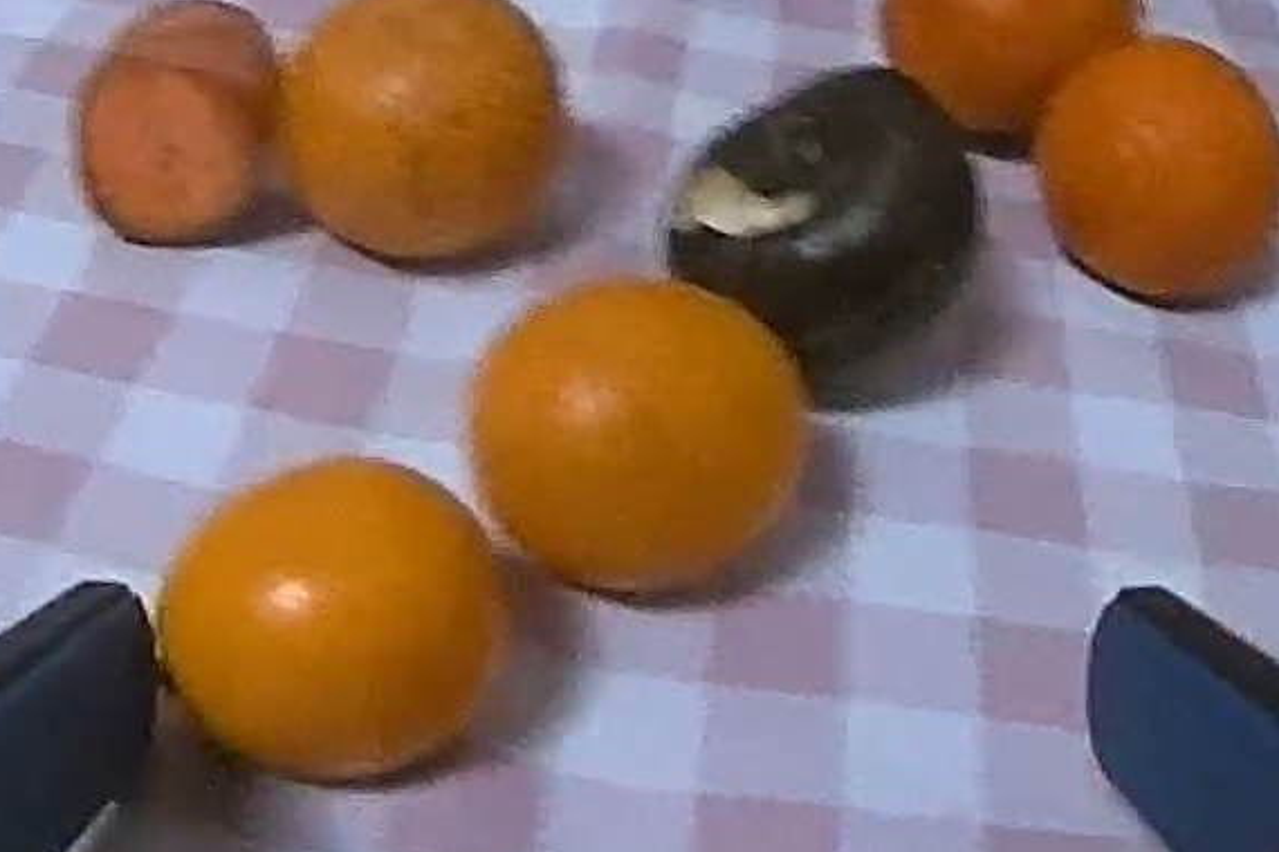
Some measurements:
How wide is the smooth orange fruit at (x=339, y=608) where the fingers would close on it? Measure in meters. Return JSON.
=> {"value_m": 0.033}
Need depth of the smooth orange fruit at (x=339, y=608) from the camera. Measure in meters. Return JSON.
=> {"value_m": 0.145}
